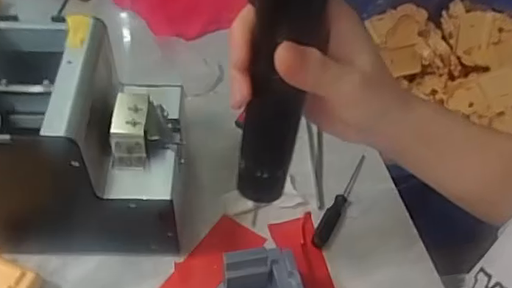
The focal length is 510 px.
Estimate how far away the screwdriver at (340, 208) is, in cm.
46.8
